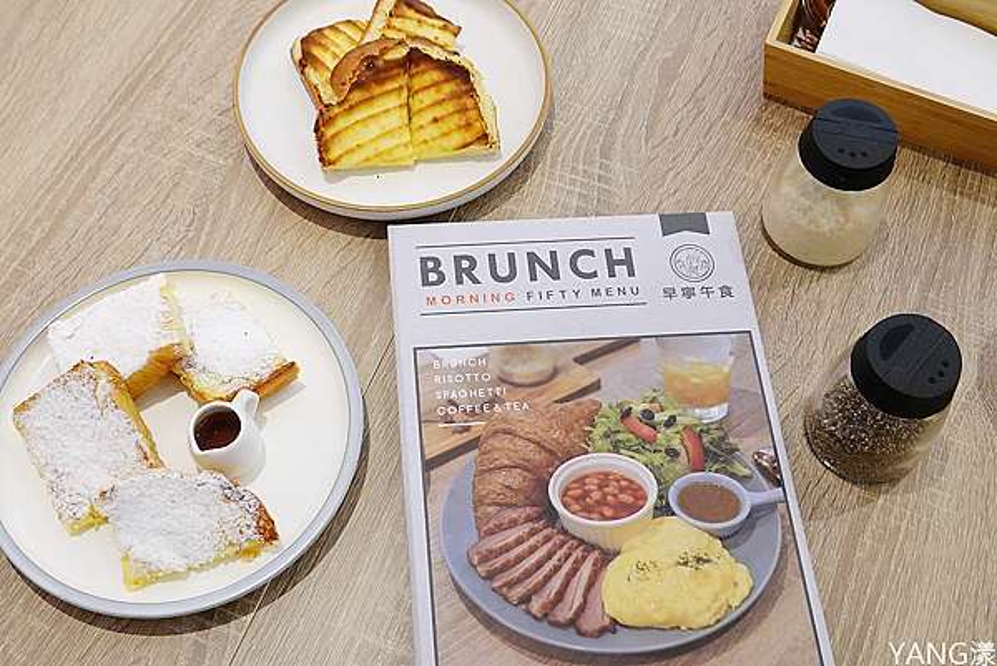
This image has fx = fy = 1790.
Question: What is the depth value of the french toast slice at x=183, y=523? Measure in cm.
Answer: 90.6 cm

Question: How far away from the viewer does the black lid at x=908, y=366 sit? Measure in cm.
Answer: 87.7 cm

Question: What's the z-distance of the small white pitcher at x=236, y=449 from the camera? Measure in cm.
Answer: 92.4 cm

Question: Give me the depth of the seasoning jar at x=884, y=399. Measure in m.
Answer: 0.880 m

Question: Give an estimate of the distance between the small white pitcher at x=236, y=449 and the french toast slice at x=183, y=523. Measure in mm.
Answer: 47 mm

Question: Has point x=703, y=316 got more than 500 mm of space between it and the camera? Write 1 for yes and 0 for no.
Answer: 1

